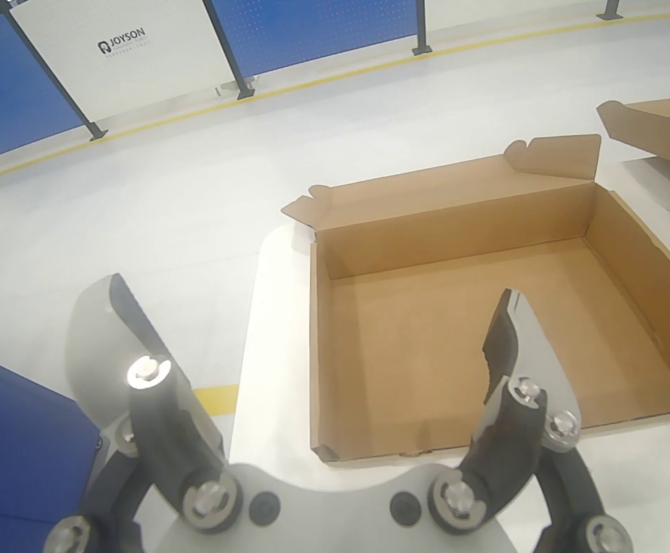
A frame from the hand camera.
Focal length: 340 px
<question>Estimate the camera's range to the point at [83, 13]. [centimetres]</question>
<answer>250.1 centimetres</answer>
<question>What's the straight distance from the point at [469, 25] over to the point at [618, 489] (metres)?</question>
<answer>3.449 metres</answer>
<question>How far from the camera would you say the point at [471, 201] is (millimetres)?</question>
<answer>363 millimetres</answer>
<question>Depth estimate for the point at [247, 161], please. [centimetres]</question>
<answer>227.4 centimetres</answer>
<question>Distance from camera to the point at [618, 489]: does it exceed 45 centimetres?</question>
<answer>no</answer>
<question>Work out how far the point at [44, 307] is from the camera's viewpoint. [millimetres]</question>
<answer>1764 millimetres</answer>
